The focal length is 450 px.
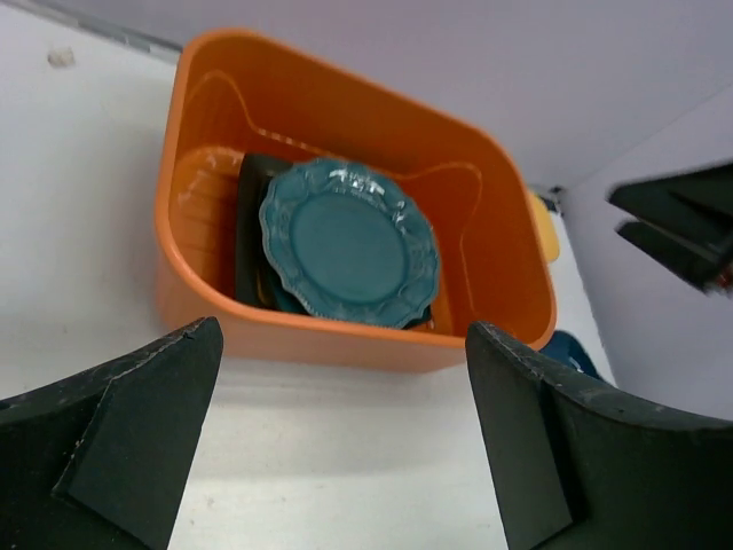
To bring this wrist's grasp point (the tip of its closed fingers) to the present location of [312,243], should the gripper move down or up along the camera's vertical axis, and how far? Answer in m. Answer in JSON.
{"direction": "up", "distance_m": 0.053}

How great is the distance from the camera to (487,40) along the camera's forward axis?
1.982ft

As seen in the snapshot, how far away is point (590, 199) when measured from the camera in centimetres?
88.7

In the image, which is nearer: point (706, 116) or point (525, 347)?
point (525, 347)

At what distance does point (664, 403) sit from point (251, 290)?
696 millimetres

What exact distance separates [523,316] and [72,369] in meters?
0.425

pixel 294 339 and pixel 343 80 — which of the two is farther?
pixel 343 80

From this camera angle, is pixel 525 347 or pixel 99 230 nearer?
pixel 525 347

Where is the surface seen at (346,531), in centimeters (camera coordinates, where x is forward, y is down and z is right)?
(42.5, 23.9, -1.1)

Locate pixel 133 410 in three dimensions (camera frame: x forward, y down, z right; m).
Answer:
(0.094, 0.028, -0.047)

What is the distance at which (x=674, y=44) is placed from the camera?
63.0 centimetres

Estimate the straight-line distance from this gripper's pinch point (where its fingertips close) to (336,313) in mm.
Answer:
275

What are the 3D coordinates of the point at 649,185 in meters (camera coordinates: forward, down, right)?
(0.291, -0.062, 0.191)

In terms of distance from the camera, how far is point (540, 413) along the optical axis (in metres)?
0.089

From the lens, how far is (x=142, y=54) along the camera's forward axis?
537 mm

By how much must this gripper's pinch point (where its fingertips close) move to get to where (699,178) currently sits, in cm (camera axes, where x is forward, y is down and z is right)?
(12.4, -7.9, 21.5)

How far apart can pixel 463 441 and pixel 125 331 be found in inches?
15.31

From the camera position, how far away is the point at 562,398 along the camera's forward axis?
0.081m

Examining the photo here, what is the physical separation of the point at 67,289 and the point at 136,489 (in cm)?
36.3

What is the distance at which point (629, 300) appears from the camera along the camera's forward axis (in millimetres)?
790

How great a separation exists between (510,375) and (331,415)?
383mm

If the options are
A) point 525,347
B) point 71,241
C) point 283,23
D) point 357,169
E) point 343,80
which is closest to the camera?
point 525,347

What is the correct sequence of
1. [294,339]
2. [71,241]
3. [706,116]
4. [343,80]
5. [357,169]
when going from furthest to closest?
[706,116] → [357,169] → [343,80] → [71,241] → [294,339]

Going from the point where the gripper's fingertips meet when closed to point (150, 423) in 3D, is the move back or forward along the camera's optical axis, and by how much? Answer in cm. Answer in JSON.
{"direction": "back", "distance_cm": 4.7}

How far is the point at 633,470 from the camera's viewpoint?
0.059 meters

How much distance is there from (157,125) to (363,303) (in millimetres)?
311

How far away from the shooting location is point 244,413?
1.390 ft
